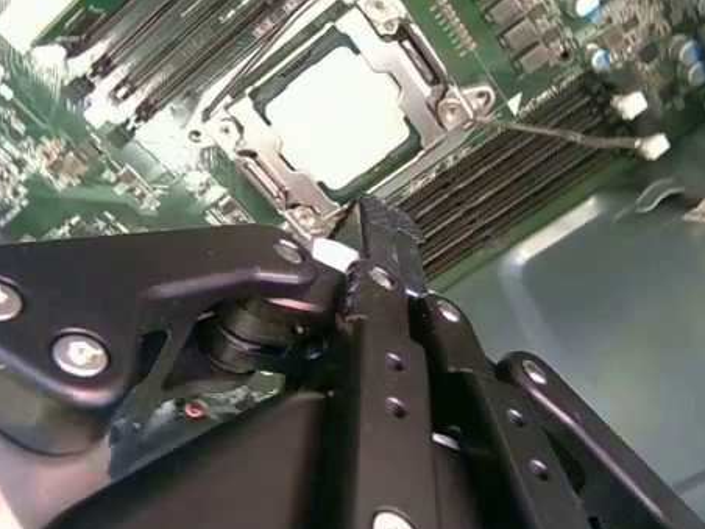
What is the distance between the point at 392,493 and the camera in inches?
2.64

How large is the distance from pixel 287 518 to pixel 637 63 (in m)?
0.224

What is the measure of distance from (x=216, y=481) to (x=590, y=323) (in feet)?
0.585

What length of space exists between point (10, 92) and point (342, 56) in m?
0.122

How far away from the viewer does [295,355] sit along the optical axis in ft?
0.368

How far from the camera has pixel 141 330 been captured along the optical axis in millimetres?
78

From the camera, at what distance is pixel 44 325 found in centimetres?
6.9

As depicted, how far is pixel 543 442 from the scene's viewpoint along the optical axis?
0.299 ft

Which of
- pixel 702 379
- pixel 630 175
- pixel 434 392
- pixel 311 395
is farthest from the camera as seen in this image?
pixel 630 175

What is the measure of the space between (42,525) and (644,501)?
8.4 cm

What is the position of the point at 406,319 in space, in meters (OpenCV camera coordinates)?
(0.010, 0.010, 0.112)

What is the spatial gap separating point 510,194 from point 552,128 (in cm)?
3.0

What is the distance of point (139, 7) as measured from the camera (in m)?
0.207

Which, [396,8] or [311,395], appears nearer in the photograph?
[311,395]

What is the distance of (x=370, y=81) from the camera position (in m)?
0.222

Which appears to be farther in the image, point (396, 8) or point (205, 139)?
point (205, 139)

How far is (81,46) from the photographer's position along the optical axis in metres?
0.209

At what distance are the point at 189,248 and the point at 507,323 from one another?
0.168 m

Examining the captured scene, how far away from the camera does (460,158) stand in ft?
0.806

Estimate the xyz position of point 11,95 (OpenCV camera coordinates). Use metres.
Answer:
(-0.125, -0.062, 0.222)

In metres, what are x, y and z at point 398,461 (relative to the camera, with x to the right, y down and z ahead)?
(0.005, 0.023, 0.072)

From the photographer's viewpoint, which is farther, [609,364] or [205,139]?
[205,139]

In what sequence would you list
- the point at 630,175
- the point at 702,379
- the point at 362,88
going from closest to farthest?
the point at 702,379
the point at 362,88
the point at 630,175
